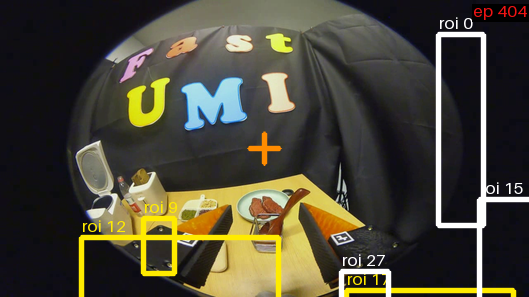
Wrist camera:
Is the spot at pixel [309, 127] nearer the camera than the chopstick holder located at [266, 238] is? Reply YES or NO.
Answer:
NO
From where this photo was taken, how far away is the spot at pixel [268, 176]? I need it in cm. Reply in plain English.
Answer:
79 cm, roughly.
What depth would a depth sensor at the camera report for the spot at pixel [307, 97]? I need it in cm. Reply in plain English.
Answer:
About 77 cm from the camera.
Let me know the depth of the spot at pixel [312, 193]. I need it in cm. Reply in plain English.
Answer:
About 51 cm from the camera.
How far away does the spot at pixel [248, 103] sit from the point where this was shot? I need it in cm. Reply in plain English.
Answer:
Around 70 cm.
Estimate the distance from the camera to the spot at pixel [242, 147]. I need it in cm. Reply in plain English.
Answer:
72 cm or so.
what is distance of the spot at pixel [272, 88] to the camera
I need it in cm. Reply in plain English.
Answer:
Depth: 71 cm.
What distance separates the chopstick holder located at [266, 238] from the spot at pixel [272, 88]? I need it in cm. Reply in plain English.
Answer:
They're about 80 cm apart.
